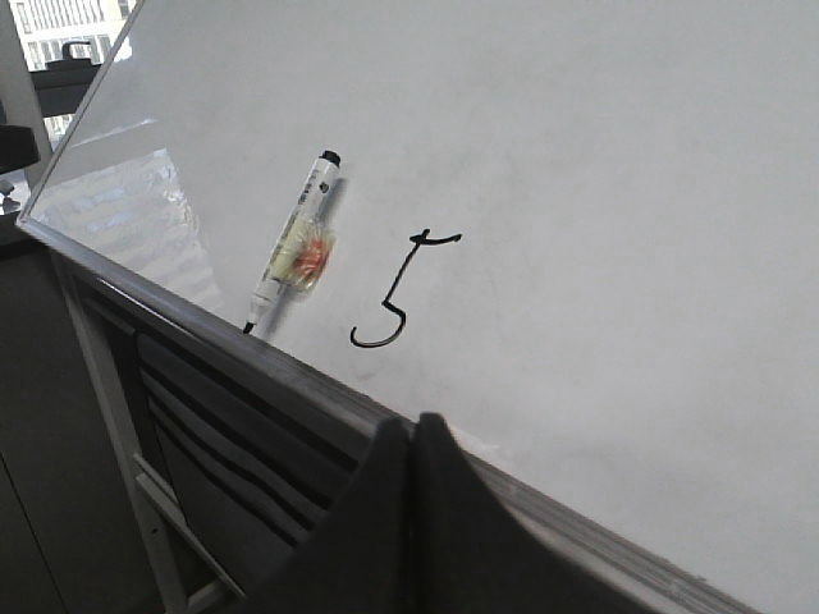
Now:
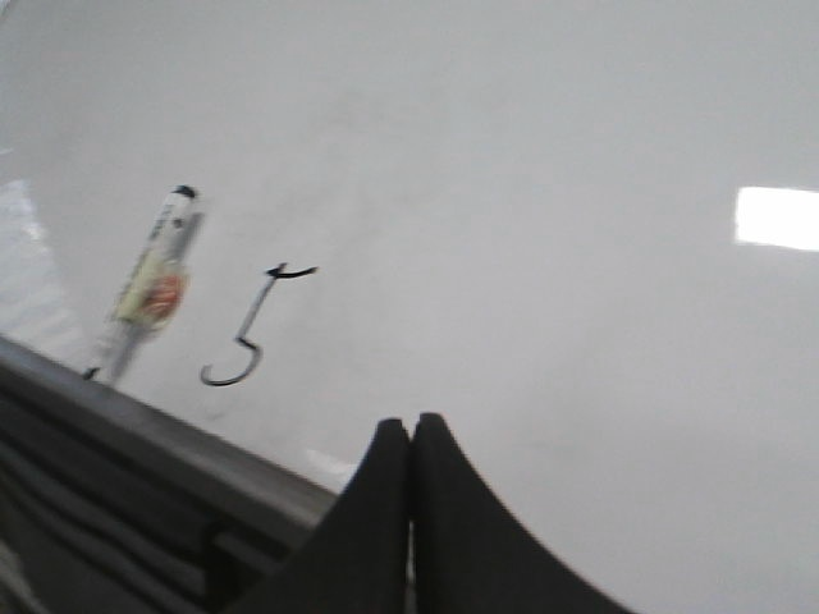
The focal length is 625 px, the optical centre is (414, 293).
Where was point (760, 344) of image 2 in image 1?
out of view
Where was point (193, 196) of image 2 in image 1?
[338, 161]
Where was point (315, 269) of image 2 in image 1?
[459, 236]
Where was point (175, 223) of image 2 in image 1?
[322, 187]
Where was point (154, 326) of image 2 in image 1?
[303, 287]
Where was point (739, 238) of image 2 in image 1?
out of view
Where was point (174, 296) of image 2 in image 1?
[320, 258]
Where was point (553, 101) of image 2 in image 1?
[730, 54]
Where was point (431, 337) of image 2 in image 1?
[586, 308]
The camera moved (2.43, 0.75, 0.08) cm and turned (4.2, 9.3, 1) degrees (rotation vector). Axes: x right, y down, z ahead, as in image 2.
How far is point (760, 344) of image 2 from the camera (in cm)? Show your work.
Same point in image 1: out of view, so can't triangulate
Estimated depth: about 23.8 cm
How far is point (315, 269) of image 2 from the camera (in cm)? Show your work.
Same point in image 1: (459, 236)
Lens distortion: small
Without the rotation = (459, 236) rotated by (-4.2, -9.3, -1) degrees = (357, 282)
Disparity in x = 357 - 315 = 42 px
Pixels from centre = 357 - 414 = -57 px
Depth = (focal length * move right - pixels from centre * move ahead) / disparity = (625 * 2.43 - (-57) * 0.08) / 42 = (1518.75 - (-4.56)) / 42 = 1523.31 / 42 = 36.3 cm
